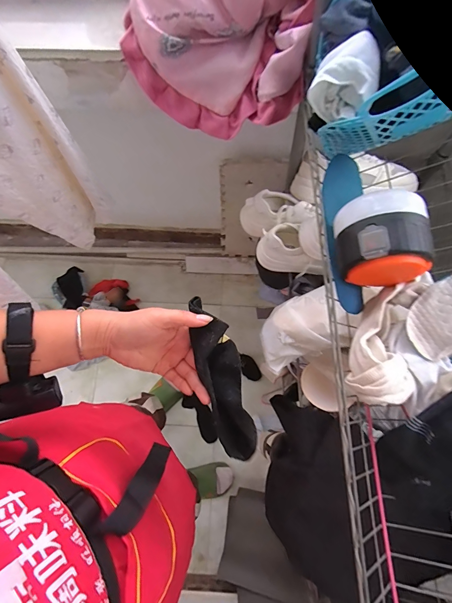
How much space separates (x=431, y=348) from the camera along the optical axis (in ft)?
1.265

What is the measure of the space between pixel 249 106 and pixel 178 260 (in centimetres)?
94.9

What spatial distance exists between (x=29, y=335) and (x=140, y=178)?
0.990 meters

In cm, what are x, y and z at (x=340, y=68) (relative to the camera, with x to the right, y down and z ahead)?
(12.7, -25.9, 35.3)

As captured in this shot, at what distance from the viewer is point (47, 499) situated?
0.925 feet

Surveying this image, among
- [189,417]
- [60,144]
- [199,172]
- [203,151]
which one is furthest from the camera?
[189,417]

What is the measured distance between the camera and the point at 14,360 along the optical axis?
12.61 inches

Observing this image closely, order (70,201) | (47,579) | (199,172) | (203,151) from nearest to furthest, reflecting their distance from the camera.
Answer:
1. (47,579)
2. (70,201)
3. (203,151)
4. (199,172)

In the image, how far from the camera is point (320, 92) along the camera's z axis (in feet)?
1.223

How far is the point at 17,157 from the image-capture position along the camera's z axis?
19.38 inches

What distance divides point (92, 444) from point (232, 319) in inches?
39.68

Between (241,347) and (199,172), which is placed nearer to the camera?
(199,172)

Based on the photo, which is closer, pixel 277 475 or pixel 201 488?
pixel 277 475

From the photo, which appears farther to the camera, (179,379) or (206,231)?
(206,231)

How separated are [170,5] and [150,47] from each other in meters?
0.062

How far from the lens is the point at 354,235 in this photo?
382 millimetres

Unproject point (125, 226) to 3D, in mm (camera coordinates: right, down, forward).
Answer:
(-434, -321, 1366)

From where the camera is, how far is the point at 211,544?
3.725 ft

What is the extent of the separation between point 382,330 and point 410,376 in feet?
0.220

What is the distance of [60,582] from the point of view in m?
0.240

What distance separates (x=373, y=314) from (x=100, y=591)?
1.336 feet

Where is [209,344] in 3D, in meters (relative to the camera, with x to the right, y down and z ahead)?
(-0.018, 0.047, 0.348)

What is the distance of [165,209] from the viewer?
50.91 inches
